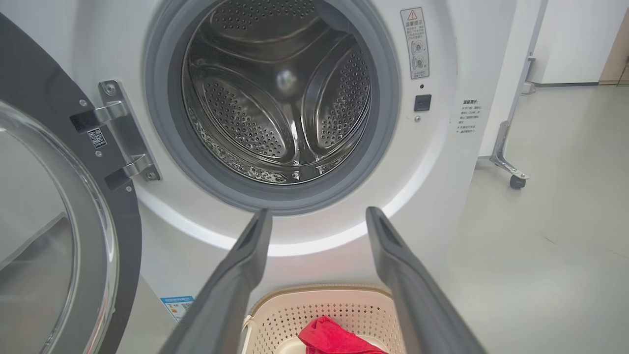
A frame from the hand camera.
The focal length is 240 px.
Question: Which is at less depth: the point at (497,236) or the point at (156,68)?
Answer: Going with the point at (156,68).

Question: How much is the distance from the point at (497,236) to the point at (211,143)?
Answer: I get 101.0cm.

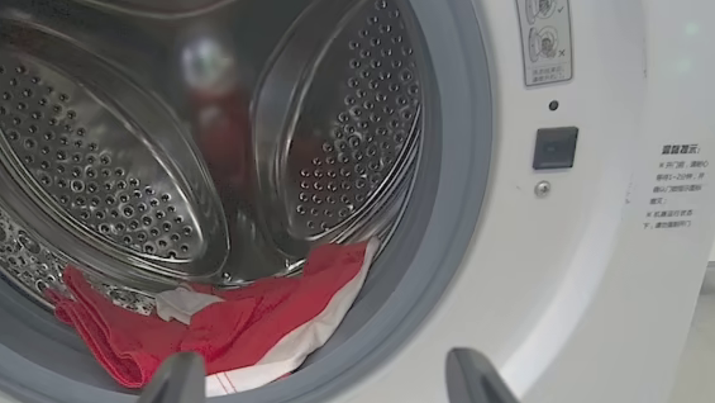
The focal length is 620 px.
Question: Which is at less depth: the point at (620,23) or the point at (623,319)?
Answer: Going with the point at (620,23).

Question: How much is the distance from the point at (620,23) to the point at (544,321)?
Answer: I get 16.4cm.

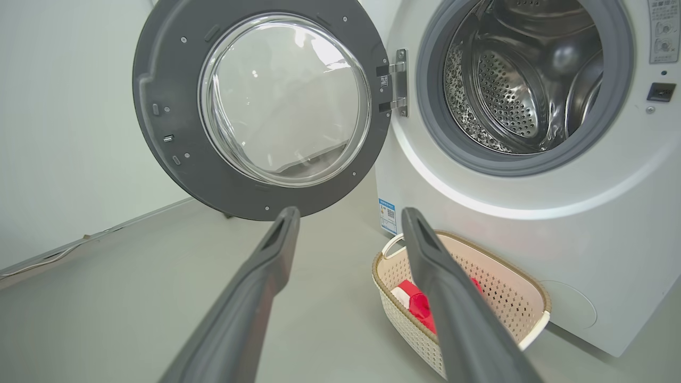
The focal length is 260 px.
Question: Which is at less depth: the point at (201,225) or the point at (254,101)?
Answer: Going with the point at (254,101).

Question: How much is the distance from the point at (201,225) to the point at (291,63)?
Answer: I get 90.8cm.

